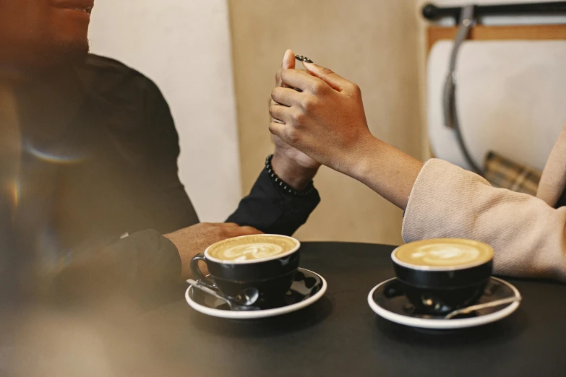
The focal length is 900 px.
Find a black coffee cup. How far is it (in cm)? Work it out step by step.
Location: (251, 271)
Edge pixels: (192, 272), (296, 269)
Size in pixels = √((296 - 192)² + (272 - 269)²) = 104 px
Actual size ≈ 10.2 cm
Distance = focal length × actual size / size in pixels = 900 × 10.2 / 104 = 88.3 cm
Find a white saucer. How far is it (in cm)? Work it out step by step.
Location: (432, 323)
Edge pixels: (373, 310), (517, 305)
Size in pixels = √((517 - 373)² + (310 - 305)²) = 144 px
Actual size ≈ 13.2 cm
Distance = focal length × actual size / size in pixels = 900 × 13.2 / 144 = 82.5 cm
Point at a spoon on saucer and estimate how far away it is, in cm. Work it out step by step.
Location: (481, 306)
Edge pixels: (444, 315), (520, 297)
Size in pixels = √((520 - 444)² + (315 - 297)²) = 78 px
Actual size ≈ 7.0 cm
Distance = focal length × actual size / size in pixels = 900 × 7.0 / 78 = 80.8 cm
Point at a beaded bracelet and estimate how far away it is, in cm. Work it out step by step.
Location: (285, 185)
Edge pixels: (265, 167), (306, 195)
Size in pixels = √((306 - 265)² + (195 - 167)²) = 50 px
Actual size ≈ 6.9 cm
Distance = focal length × actual size / size in pixels = 900 × 6.9 / 50 = 124.2 cm
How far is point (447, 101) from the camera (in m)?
1.677
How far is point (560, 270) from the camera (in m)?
0.916
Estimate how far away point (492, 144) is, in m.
1.630
